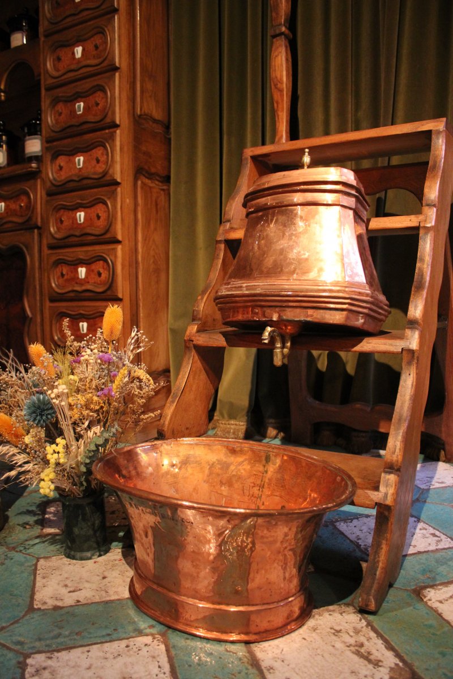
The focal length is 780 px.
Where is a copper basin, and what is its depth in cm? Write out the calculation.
Location: (223, 532)
Edges: (93, 471), (305, 566)
Span in the image = √((305 - 93)² + (566 - 471)²) = 232 px
Actual span ≈ 40.2 cm
Distance from the camera = focal length × actual span / span in the image = 780 × 40.2 / 232 = 135.2 cm
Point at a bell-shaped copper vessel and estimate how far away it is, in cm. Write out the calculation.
Location: (304, 255)
Edges: (286, 334), (324, 168)
Span in the image = √((324 - 286)² + (334 - 168)²) = 170 px
Actual span ≈ 33.0 cm
Distance from the camera = focal length × actual span / span in the image = 780 × 33.0 / 170 = 151.4 cm
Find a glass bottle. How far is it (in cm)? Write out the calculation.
Location: (33, 139)
Edges: (30, 162), (37, 111)
Span in the image = √((37 - 30)² + (162 - 111)²) = 51 px
Actual span ≈ 17.2 cm
Distance from the camera = focal length × actual span / span in the image = 780 × 17.2 / 51 = 263.1 cm
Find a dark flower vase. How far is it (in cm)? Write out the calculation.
Location: (84, 527)
Edges: (85, 496), (85, 560)
Span in the image = 560 - 496 = 64 px
Actual span ≈ 13.0 cm
Distance from the camera = focal length × actual span / span in the image = 780 × 13.0 / 64 = 158.4 cm
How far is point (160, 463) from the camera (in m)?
1.567
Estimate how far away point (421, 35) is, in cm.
211.6
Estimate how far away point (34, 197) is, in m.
2.550
